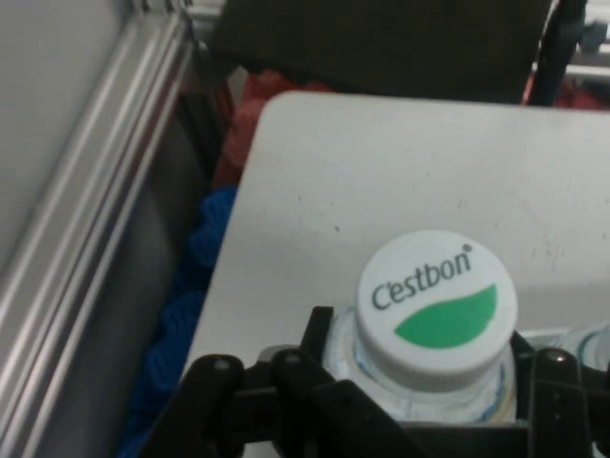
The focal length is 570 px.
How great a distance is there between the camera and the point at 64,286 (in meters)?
0.469

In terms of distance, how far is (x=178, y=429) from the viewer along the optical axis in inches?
4.22

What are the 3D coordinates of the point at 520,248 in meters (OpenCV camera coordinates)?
(0.161, 0.015, 0.434)

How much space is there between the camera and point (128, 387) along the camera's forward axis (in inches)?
25.89

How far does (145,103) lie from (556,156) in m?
0.375

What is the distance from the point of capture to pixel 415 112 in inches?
20.09

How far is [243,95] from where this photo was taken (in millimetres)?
815

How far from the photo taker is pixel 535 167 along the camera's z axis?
46.8 centimetres

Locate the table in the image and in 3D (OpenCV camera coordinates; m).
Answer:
[401,172], at (0.080, -0.047, 0.481)

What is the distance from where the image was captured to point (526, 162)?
1.544 ft

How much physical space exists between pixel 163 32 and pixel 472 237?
0.380 metres

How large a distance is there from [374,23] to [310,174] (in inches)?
7.29

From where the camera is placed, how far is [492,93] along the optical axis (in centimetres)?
51.1

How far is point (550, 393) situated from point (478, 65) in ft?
1.537

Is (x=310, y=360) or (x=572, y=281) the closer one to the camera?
(x=310, y=360)

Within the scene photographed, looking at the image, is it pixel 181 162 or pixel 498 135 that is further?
pixel 181 162

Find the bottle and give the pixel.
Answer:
(430, 387)

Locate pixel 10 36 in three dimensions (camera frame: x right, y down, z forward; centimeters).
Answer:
(-23.0, -15.0, 45.4)

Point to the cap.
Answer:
[436, 298]

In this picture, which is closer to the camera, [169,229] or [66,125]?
[66,125]
